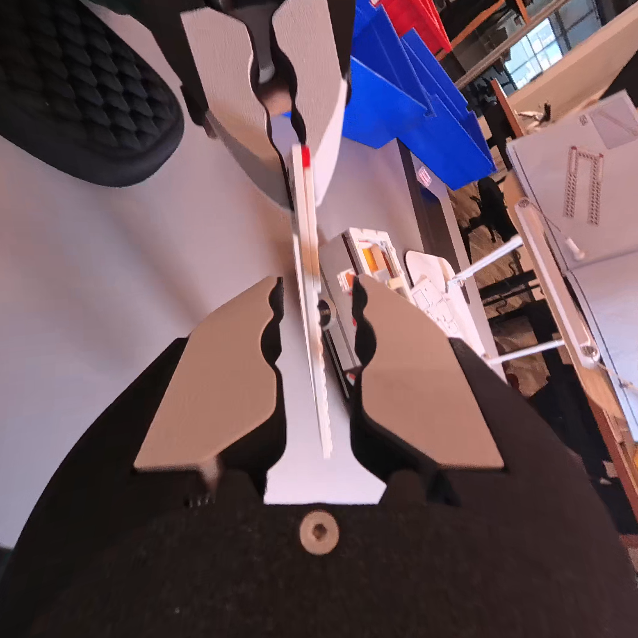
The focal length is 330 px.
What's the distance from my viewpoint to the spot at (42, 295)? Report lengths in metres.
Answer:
Maybe 0.173 m.
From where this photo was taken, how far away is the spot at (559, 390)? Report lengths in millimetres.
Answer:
Looks like 1516 mm.
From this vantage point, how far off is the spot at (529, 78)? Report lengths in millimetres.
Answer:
The depth is 4604 mm.
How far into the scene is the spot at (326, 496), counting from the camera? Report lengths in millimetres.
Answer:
256 mm.
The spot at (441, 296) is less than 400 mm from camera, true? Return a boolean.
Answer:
false
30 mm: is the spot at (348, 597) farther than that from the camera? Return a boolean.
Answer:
true
